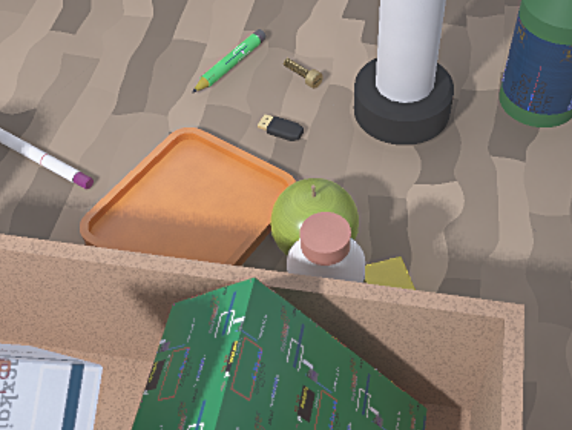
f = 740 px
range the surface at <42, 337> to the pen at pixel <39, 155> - 17.3 centimetres.
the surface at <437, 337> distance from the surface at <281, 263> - 17.3 centimetres.
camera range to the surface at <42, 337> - 50.2 centimetres.
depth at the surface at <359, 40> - 69.6 centimetres.
